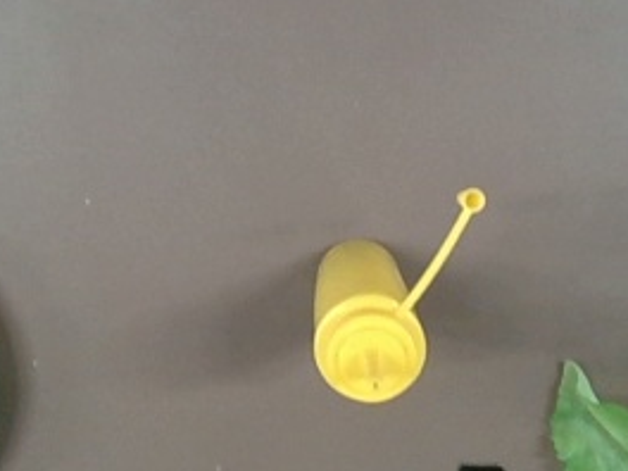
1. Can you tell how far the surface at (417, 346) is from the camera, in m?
0.40 m
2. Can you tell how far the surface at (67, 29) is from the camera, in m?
0.51 m
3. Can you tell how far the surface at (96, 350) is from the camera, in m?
0.55 m
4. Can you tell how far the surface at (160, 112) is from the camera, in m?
0.52 m
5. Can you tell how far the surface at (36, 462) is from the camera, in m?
0.56 m
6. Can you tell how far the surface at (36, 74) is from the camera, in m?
0.52 m
